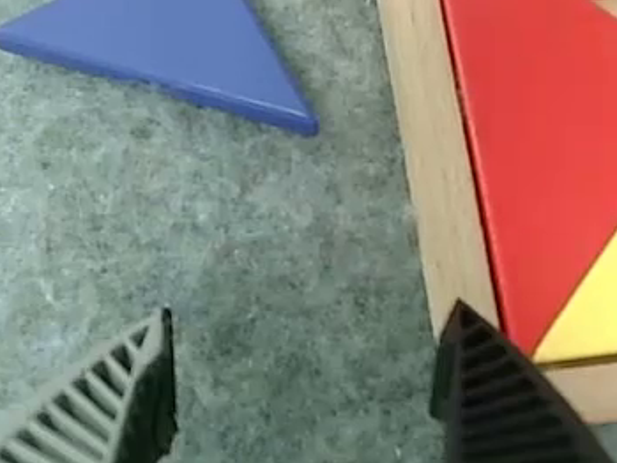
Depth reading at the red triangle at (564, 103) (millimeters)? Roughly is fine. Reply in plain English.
It's about 137mm away.
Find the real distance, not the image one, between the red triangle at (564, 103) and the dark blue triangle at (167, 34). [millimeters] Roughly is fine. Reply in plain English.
Looks like 66mm.
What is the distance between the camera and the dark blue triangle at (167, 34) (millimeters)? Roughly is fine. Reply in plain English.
It's about 126mm away.
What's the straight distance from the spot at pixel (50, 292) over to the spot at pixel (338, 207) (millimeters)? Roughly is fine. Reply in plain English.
Straight line: 48mm.
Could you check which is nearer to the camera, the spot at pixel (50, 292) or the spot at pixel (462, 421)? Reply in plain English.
The spot at pixel (462, 421), by the look of it.
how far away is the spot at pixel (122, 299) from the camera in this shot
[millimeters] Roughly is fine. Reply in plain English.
Around 127mm.
